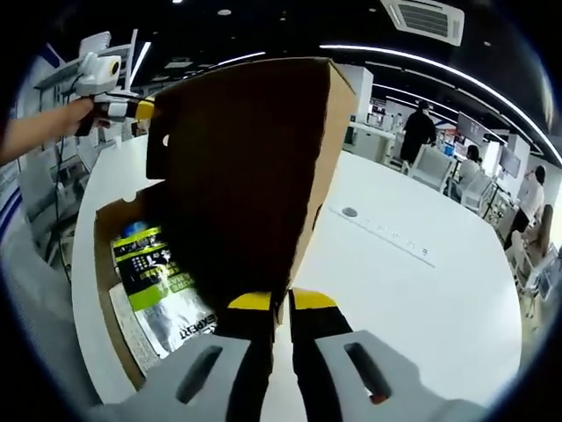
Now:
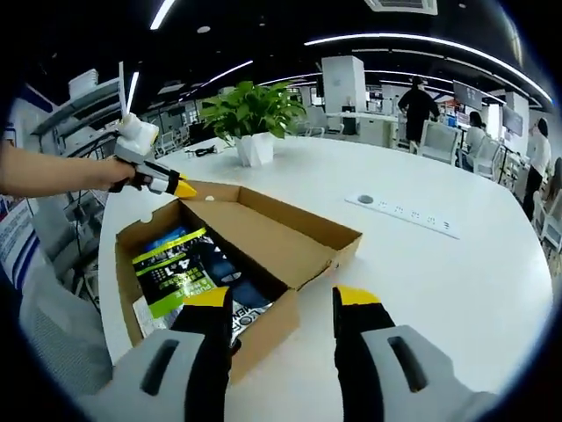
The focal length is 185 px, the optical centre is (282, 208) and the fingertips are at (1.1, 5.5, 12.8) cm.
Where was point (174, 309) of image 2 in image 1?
[156, 303]
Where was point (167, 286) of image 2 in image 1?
[148, 276]
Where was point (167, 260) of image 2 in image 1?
[149, 248]
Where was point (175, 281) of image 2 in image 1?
[157, 272]
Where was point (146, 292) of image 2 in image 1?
[125, 280]
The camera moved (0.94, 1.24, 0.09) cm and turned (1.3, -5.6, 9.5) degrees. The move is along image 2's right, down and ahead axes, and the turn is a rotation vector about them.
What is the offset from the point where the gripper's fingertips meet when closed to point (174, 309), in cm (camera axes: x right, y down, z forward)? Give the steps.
In image 1: (156, 303)
Lens distortion: too large to triangulate
Depth ~ 13.8 cm
Right of the camera ~ -10.5 cm
Down from the camera ~ 9.9 cm
From the fingertips = (right, down, depth) - fingertips = (-10.5, 9.9, 13.8) - (1.1, 5.5, 12.8) = (-11.6, 4.4, 1.0) cm
Between the fingers? no
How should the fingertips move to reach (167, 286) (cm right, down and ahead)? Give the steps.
In image 1: (148, 276)
Lens distortion: too large to triangulate
Depth ~ 15.8 cm
Right of the camera ~ -12.4 cm
Down from the camera ~ 8.3 cm
From the fingertips = (right, down, depth) - fingertips = (-12.4, 8.3, 15.8) - (1.1, 5.5, 12.8) = (-13.5, 2.8, 3.0) cm
Between the fingers? no
